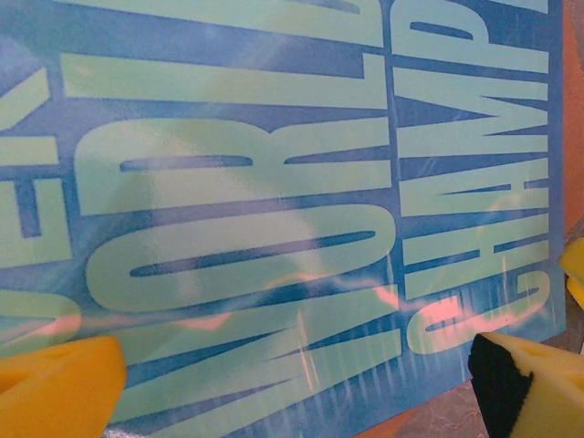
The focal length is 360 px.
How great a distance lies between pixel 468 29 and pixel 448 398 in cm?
16.3

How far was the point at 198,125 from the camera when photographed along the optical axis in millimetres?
103

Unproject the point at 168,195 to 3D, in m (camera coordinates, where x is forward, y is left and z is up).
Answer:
(0.100, 0.033, 0.007)

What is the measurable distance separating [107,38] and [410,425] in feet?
0.573

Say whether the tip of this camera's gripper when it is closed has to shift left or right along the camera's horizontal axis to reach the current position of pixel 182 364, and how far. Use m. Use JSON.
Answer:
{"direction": "left", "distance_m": 0.032}

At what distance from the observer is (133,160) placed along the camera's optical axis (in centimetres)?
9.5

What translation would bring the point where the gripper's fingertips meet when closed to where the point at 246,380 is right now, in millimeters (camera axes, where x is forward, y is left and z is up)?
(20, 14, -16)

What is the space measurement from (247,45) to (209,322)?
8.5 centimetres

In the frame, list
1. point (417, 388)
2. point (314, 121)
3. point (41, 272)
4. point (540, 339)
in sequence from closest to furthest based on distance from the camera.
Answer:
point (41, 272) → point (314, 121) → point (417, 388) → point (540, 339)

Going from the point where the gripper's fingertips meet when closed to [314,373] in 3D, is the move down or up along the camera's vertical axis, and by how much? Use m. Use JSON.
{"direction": "down", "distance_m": 0.019}

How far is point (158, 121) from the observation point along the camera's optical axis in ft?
0.321

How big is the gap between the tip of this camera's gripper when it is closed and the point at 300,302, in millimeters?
29

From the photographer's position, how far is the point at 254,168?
0.111m

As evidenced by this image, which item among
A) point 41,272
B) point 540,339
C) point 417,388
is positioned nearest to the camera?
point 41,272

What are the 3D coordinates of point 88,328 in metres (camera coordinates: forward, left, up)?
(0.092, 0.052, -0.028)

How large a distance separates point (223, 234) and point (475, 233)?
118 mm

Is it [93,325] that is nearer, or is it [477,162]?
[93,325]

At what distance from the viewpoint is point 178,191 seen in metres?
0.101

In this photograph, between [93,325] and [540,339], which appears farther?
[540,339]

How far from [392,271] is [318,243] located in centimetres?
3.6

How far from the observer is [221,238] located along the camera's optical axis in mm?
107

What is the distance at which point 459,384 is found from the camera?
0.162 m

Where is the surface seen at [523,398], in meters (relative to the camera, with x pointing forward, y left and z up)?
(0.073, -0.048, -0.036)

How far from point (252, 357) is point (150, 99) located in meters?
0.082

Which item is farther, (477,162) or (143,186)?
(477,162)

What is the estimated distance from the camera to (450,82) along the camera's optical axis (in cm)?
15.0

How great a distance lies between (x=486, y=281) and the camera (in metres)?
0.167
